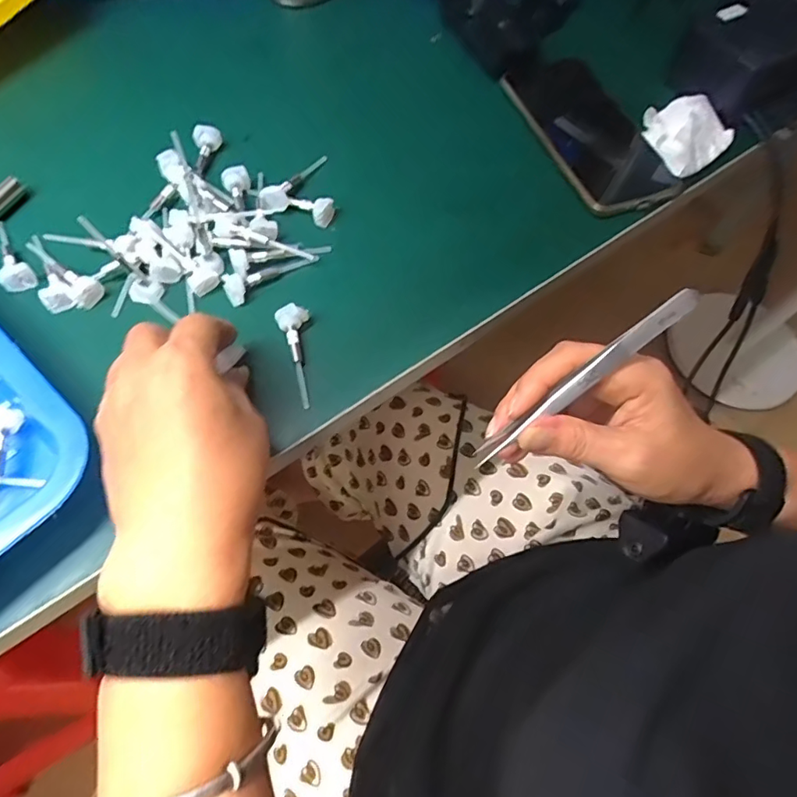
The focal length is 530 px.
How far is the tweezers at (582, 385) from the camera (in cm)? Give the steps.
Opposite edges: (477, 462), (697, 291)
Physical span across the view ≈ 13.7 cm
Apparent span = √((697 − 477)² + (462 − 291)²) = 279 px
Depth = focal length × physical span ÷ apparent span = 530 × 13.7 ÷ 279 = 26.0 cm
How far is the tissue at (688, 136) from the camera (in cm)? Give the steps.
Opposite edges: (648, 107), (698, 172)
Physical span across the view ≈ 6.2 cm
Apparent span = √((698 − 648)² + (172 − 107)²) = 82 px
Depth = focal length × physical span ÷ apparent span = 530 × 6.2 ÷ 82 = 40.1 cm
